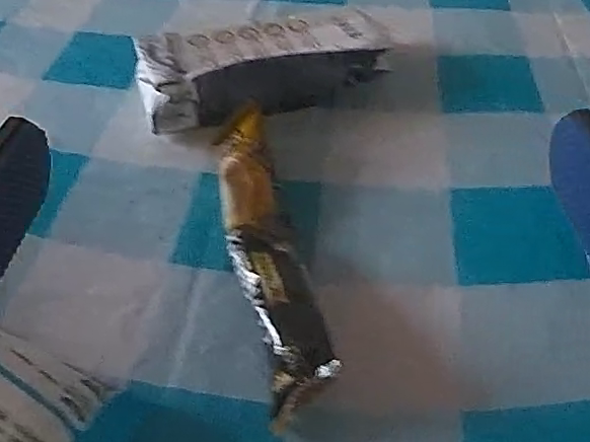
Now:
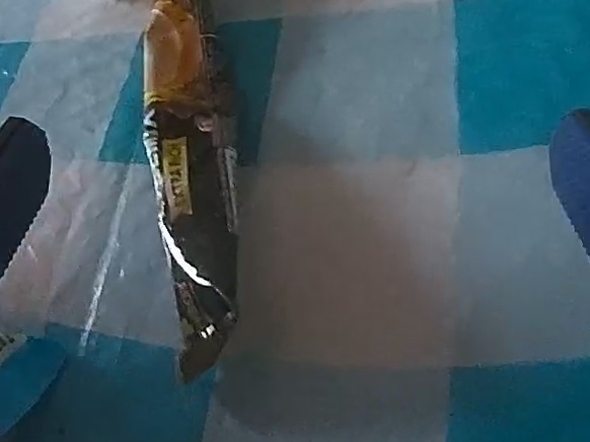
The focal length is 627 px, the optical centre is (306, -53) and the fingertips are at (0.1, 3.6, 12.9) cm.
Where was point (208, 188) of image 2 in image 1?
[295, 287]
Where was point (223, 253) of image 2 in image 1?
[317, 331]
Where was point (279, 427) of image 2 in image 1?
out of view
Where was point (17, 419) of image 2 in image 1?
out of view
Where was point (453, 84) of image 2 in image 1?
[452, 242]
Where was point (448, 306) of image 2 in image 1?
[460, 376]
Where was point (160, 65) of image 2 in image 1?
[238, 200]
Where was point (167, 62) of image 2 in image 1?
[243, 198]
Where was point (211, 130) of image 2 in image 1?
[286, 251]
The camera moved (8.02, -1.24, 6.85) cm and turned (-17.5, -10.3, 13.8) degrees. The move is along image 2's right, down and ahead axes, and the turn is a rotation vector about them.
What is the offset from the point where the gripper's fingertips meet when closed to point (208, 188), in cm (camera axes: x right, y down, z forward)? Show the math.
Same point in image 1: (295, 287)
Lens distortion: large, but it has little effect on this depth
With the camera's turn undone = (295, 287) rotated by (17.5, 10.3, -13.8) degrees = (457, 55)
Parallax in x = 457 - 208 = 249 px
Pixels from centre = 457 - 306 = 151 px
Depth = (focal length * move right - pixels from centre * move ahead) / parallax = (627 * 8.02 - 151 * 6.85) / 249 = (5028.54 - 1034.35) / 249 = 3994.19 / 249 = 16.0 cm
Right of the camera ≈ -2.7 cm
Down from the camera ≈ 6.6 cm
From the fingertips = (right, down, depth) - fingertips = (-2.7, 6.6, 16.0) - (0.1, 3.6, 12.9) = (-2.8, 3.0, 3.1) cm
If I closed now, would that point be between the fingertips? no
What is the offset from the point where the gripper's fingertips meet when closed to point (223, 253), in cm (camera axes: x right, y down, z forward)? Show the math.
Same point in image 1: (317, 331)
Lens distortion: too large to triangulate
Depth ≈ 13.7 cm
Right of the camera ≈ -2.0 cm
Down from the camera ≈ 7.4 cm
From the fingertips = (right, down, depth) - fingertips = (-2.0, 7.4, 13.7) - (0.1, 3.6, 12.9) = (-2.1, 3.8, 0.8) cm
If I closed now, would that point be between the fingertips? no
